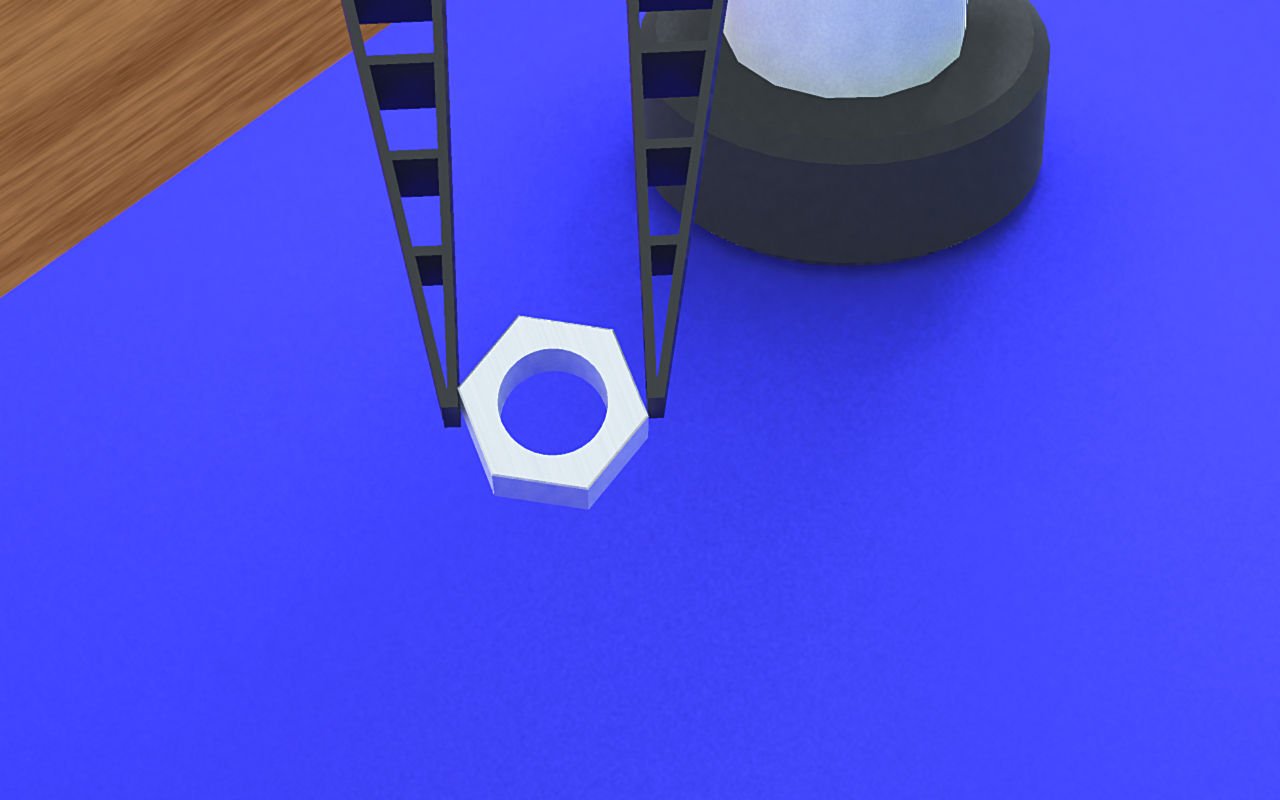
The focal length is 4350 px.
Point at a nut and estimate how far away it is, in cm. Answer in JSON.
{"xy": [548, 353], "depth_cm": 67.0}
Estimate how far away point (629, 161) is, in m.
1.008
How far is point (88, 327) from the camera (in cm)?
95.9
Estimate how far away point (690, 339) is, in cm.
95.6
